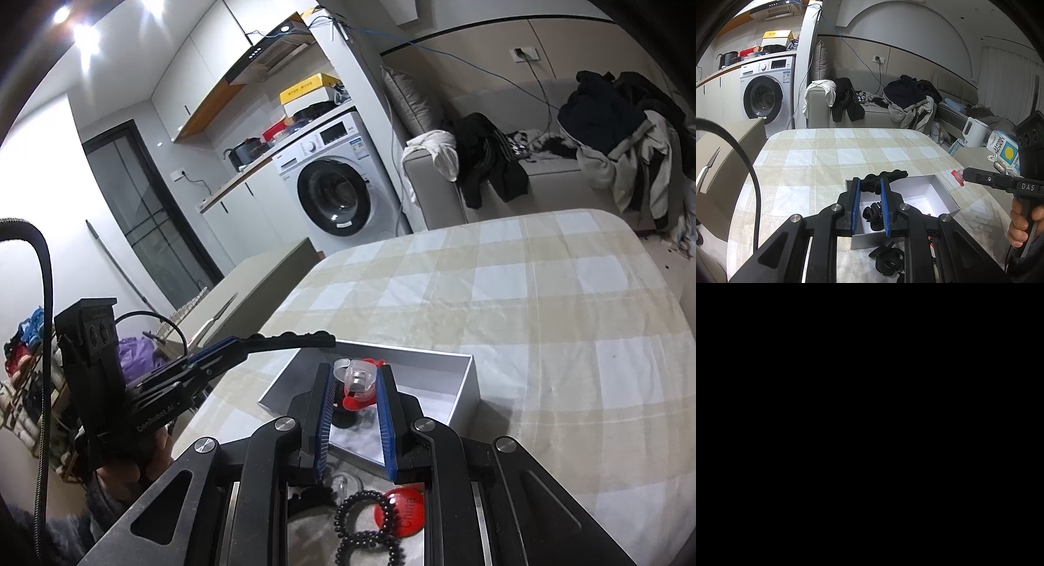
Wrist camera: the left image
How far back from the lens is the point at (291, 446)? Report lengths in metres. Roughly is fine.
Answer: 0.07 metres
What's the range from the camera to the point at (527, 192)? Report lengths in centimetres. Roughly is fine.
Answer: 80 centimetres
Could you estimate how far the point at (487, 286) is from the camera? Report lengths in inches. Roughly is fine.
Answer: 13 inches
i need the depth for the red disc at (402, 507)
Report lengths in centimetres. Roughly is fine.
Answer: 16 centimetres
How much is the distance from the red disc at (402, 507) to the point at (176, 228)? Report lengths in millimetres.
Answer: 2518 millimetres
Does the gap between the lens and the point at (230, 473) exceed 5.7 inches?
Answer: no
